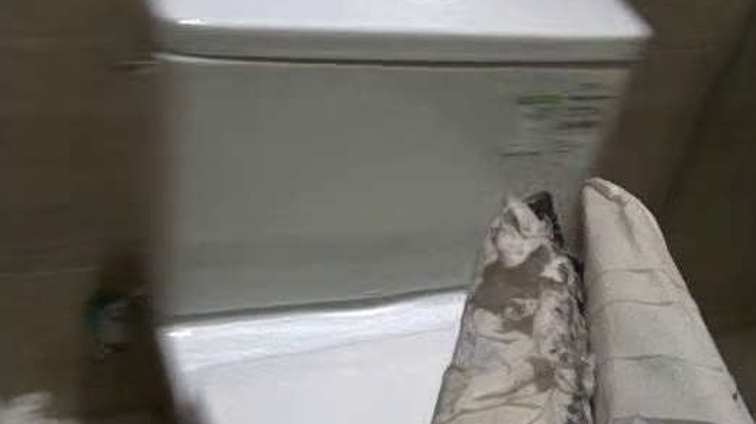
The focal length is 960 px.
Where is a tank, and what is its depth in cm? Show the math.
Pixel: (368, 106)
Opposite edges: (155, 124), (622, 94)
Apparent span = sqrt((622 - 155)**2 + (124 - 94)**2) = 468 px
Physical span ~ 41.3 cm
Depth = focal length * physical span / apparent span = 960 * 41.3 / 468 = 84.7 cm
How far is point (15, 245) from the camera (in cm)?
110.6
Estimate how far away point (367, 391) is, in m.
0.842
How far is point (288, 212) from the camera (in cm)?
83.3
